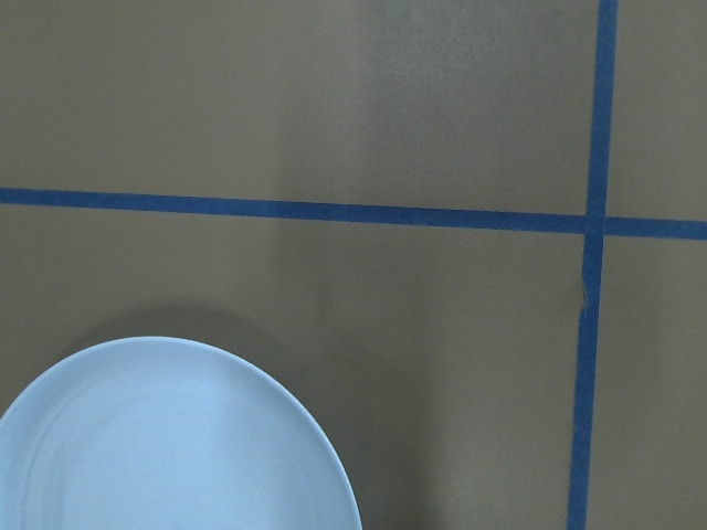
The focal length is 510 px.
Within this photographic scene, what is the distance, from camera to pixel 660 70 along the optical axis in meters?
0.274

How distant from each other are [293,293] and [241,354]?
0.159ft

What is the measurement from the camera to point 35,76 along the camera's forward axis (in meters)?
0.319

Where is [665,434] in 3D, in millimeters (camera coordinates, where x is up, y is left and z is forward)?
(-91, -165, 271)

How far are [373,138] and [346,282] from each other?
8.4 centimetres

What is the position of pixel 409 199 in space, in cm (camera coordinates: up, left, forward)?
(3.6, -3.1, 28.9)

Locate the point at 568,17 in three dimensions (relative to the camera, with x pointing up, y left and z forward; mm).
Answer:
(135, -117, 280)

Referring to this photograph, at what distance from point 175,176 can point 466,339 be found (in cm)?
19.6

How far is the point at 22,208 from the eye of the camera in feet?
1.047

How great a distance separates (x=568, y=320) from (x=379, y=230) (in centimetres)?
11.5

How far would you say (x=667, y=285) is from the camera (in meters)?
0.272

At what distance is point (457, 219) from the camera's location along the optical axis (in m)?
0.286

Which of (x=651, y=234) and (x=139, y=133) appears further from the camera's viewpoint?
(x=139, y=133)

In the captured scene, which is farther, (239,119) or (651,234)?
(239,119)

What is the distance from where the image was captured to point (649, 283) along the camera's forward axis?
27.3 cm

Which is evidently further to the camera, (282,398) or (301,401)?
(301,401)

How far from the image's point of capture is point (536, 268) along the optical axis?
0.280 metres

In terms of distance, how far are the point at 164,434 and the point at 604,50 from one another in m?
0.330

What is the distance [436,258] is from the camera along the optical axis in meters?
0.287

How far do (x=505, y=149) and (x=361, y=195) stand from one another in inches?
3.29

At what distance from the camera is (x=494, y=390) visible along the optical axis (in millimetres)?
282
